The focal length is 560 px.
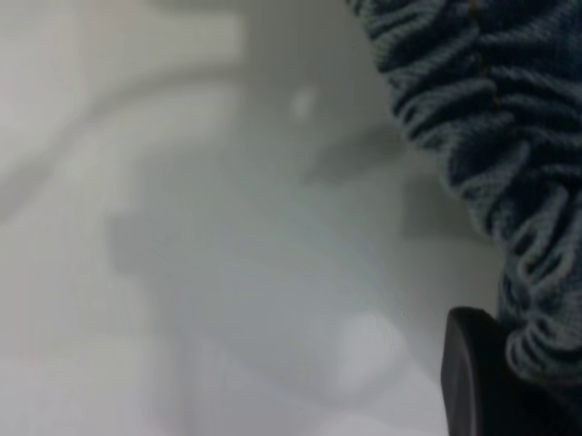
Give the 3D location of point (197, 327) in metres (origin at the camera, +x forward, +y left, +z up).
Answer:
(0.172, 0.031, -0.032)

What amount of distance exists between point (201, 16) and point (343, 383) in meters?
0.12

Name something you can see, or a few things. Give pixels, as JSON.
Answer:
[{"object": "ruffled elastic", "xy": [473, 119]}]

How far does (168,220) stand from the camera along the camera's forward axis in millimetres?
163

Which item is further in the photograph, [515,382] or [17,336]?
[17,336]

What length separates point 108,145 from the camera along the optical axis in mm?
156

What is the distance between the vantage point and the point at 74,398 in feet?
0.57

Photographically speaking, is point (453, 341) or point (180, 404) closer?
point (453, 341)

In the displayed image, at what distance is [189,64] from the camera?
153mm

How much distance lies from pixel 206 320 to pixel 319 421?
0.05 meters

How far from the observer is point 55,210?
0.16 m

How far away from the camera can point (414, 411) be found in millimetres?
189

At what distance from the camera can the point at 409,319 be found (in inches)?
7.00

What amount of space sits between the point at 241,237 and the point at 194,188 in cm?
2.0

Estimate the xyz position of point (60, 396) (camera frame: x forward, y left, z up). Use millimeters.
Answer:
(173, 73, -53)

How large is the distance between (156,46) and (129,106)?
1.8cm

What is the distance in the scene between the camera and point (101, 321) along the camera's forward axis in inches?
6.64
